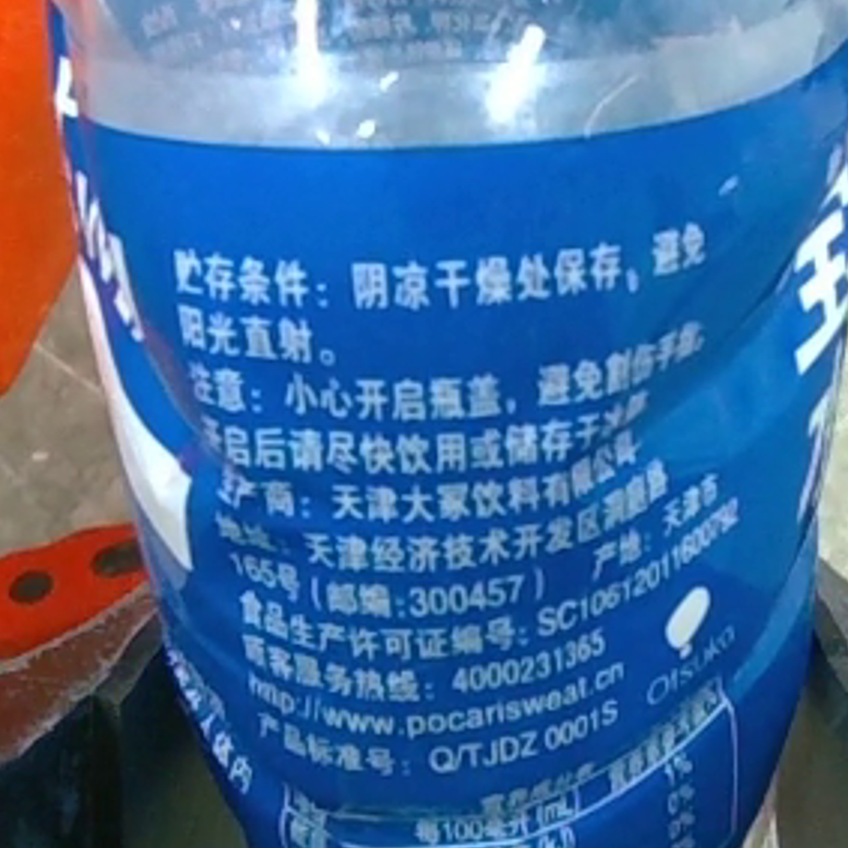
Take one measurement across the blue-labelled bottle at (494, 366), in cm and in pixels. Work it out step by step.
Real size ≈ 4.8 cm
Edge pixels: (94, 316), (832, 409)
Size in the image = √((832 - 94)² + (409 - 316)²) = 744 px
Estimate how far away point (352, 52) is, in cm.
6.2
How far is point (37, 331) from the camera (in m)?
0.514
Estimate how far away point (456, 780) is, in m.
0.083
